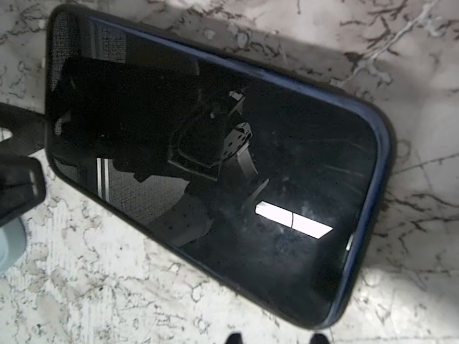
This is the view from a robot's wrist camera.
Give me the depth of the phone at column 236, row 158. Estimated at 12.3 centimetres.
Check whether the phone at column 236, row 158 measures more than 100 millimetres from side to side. no
